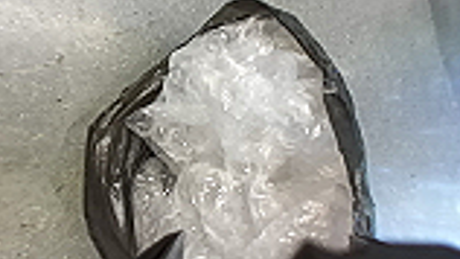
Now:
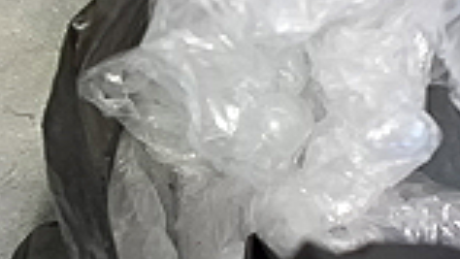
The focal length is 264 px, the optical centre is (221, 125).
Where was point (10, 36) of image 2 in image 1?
out of view
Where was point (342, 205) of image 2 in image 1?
out of view
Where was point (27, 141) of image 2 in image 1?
out of view
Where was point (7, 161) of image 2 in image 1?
out of view
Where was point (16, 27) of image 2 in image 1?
out of view
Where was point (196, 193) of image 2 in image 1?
out of view
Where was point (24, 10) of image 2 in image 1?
out of view
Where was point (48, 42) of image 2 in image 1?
out of view
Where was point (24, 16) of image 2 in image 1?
out of view
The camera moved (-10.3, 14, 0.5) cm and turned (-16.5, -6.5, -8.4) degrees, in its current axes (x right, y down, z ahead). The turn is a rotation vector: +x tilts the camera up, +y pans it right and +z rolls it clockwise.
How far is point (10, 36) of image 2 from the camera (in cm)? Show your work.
In image 1: out of view, so can't triangulate
Depth ≈ 26.7 cm
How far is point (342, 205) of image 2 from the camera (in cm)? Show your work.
In image 1: out of view, so can't triangulate
Depth ≈ 12.1 cm
